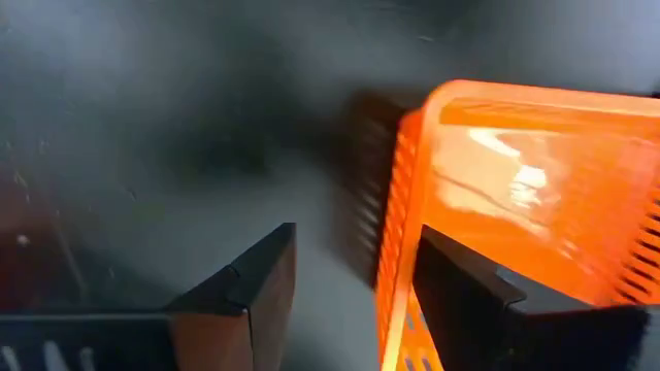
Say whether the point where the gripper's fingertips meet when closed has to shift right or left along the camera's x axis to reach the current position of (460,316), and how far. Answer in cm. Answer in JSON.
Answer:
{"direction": "right", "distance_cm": 1.8}

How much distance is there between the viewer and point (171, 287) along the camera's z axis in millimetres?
147

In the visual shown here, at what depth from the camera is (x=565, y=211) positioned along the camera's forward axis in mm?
154

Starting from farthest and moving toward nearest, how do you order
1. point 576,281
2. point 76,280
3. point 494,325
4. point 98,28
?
point 576,281 → point 76,280 → point 98,28 → point 494,325

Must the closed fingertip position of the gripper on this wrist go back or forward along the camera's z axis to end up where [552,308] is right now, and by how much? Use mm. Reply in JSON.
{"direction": "back", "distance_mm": 56}

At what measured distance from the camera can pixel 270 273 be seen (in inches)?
2.90

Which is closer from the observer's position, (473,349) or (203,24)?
(473,349)

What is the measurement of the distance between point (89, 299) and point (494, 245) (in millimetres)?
182

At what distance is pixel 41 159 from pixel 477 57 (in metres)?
0.175

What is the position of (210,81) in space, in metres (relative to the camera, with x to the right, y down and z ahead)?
(-0.044, -0.039, 0.126)

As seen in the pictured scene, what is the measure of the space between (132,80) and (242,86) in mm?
40

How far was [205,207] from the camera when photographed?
13.9 cm

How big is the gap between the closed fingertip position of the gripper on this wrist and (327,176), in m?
0.040

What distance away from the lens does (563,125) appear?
142 mm

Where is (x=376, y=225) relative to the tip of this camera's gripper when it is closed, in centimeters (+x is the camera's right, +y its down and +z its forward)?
(1.1, -0.1, 4.0)

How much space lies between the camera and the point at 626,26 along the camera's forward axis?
0.451 feet

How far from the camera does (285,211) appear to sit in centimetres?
14.3

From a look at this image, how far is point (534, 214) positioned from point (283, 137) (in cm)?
11.8

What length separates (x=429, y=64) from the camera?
0.436 ft

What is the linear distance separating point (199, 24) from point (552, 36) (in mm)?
138

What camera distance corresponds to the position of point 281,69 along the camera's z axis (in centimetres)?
12.8

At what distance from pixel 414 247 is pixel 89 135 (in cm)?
12.5

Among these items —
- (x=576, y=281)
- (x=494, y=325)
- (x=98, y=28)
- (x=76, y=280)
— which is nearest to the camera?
(x=494, y=325)

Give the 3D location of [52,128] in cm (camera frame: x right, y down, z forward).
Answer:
(-10.3, -2.2, 12.5)

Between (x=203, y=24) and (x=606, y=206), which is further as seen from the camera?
(x=606, y=206)

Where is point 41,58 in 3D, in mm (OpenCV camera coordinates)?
(-101, -46, 118)

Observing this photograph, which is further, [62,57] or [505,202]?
[505,202]
